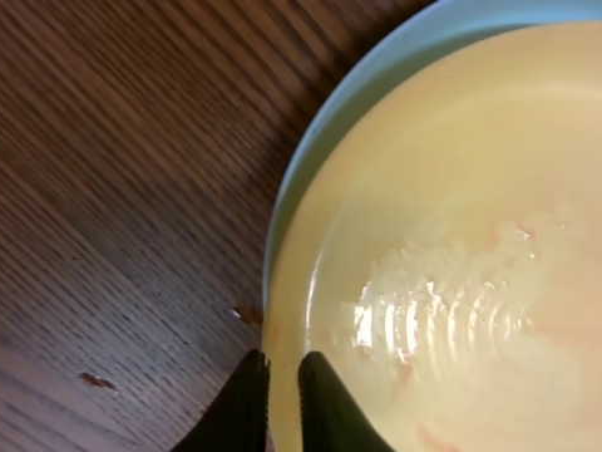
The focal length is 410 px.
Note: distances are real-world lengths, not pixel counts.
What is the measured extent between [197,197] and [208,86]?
0.04 metres

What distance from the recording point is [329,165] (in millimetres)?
123

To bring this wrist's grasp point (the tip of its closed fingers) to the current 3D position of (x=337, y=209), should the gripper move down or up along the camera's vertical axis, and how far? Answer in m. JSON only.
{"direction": "up", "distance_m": 0.039}

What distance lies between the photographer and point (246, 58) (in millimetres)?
131

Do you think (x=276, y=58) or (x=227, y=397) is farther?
(x=276, y=58)

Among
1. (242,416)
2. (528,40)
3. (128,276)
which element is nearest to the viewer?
(242,416)

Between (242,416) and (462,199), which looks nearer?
(242,416)

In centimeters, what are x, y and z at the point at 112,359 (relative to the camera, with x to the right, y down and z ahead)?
(-7.1, 5.0, 15.0)

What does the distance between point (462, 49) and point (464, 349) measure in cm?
9.8

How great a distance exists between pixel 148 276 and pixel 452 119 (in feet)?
0.38

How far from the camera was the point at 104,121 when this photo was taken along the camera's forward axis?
0.432ft

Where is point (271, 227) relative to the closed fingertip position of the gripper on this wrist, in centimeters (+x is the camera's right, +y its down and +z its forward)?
(-0.5, -3.3, 3.5)

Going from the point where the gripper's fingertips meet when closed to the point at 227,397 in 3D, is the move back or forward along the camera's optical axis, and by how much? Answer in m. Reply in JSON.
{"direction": "back", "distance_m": 0.026}

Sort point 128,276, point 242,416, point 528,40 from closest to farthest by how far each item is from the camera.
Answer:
point 242,416
point 528,40
point 128,276

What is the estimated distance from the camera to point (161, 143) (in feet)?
0.44

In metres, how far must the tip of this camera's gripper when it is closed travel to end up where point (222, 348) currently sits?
0.06

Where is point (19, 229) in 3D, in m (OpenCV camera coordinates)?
(-0.098, 0.001, 0.137)

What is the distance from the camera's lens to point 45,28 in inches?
4.91

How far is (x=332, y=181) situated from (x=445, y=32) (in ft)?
0.18

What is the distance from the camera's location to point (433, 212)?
0.439ft

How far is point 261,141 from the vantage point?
0.450ft

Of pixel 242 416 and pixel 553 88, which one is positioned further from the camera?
pixel 553 88

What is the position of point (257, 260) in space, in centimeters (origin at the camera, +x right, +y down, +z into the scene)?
(-1.6, 1.2, 14.5)

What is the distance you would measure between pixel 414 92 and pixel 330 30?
0.04 m

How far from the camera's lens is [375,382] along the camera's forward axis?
138 mm

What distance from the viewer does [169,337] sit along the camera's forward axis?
0.15 meters
